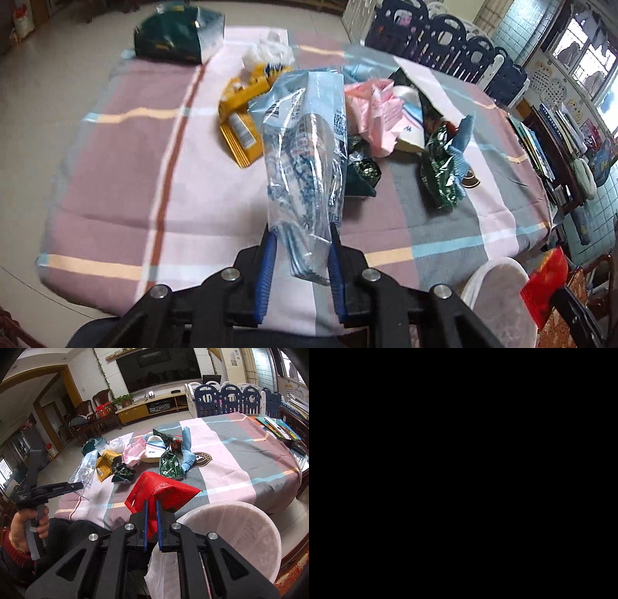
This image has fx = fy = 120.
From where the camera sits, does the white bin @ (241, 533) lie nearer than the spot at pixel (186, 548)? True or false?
false
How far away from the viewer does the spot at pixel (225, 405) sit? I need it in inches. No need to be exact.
47 in
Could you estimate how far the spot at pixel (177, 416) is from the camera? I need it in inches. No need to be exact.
78 in
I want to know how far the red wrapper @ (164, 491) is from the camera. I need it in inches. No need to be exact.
5 in
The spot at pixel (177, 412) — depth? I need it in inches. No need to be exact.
85 in
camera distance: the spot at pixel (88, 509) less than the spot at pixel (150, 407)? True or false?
true
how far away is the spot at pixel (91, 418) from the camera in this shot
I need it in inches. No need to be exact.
88 in
